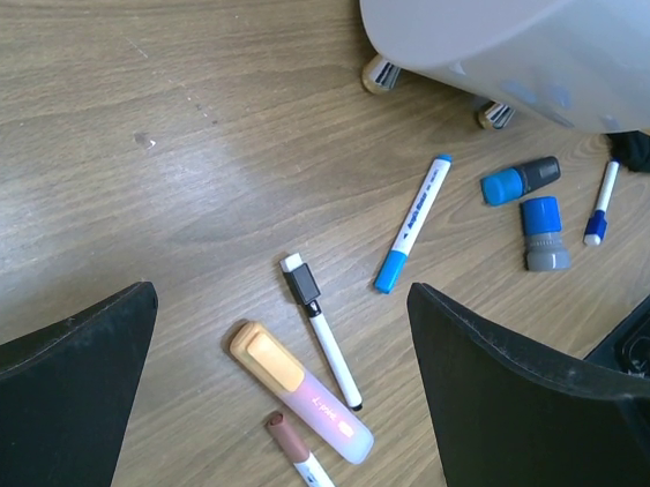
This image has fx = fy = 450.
How far is the highlighter from where the picture was taken, in metres?
Answer: 0.252 m.
To pick up the highlighter, how wide is it across, in metres?
Answer: 0.023 m.
